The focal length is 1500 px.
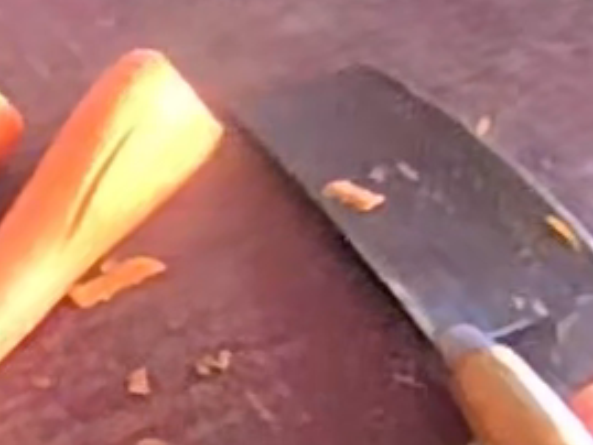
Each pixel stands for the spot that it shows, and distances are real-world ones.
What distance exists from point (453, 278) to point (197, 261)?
0.340 feet

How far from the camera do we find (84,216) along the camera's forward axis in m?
0.593

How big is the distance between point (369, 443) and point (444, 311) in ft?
0.206

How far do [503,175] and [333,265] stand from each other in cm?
8.5

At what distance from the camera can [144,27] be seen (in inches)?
28.44

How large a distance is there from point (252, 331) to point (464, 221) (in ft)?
0.334

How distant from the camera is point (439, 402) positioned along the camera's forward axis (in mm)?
572

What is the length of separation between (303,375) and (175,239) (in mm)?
89

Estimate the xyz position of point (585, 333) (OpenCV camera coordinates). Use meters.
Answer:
(0.110, 0.043, 0.600)

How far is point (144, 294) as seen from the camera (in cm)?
60.7

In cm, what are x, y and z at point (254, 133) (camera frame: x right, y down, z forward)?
(-1.9, -4.0, 67.3)

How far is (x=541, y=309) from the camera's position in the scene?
0.593 meters

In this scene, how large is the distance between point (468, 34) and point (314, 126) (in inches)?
3.71

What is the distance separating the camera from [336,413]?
1.871ft

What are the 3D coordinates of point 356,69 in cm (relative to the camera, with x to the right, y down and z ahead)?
(2.7, -7.1, 70.3)

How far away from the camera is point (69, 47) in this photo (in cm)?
71.1

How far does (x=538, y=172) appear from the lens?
65.8 cm

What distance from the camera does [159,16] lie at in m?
0.727
